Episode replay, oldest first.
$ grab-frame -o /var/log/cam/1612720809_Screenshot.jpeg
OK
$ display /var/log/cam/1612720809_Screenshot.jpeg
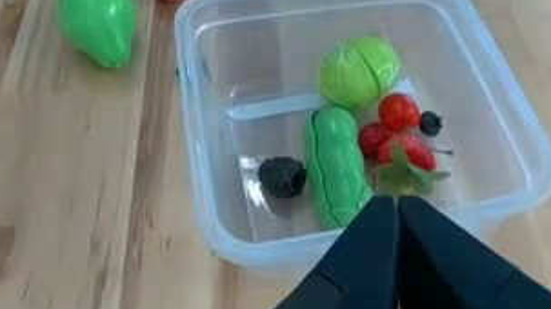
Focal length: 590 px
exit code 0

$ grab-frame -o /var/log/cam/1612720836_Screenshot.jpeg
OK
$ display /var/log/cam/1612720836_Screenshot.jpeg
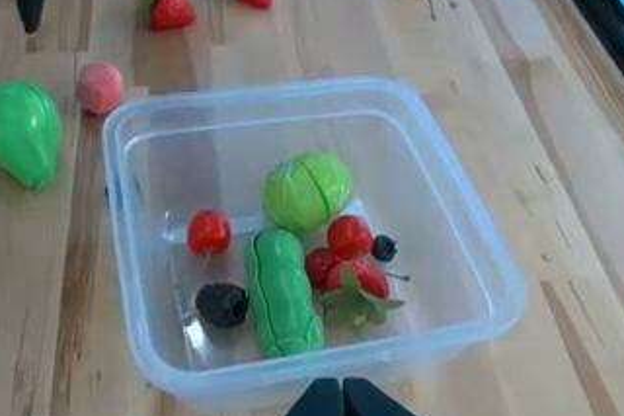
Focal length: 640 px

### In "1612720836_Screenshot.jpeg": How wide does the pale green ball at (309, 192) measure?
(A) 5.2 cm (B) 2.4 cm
(A) 5.2 cm

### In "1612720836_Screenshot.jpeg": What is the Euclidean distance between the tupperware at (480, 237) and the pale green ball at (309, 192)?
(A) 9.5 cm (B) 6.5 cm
(A) 9.5 cm

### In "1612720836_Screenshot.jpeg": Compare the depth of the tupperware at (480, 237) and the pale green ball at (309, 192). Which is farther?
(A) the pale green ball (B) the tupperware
(A) the pale green ball

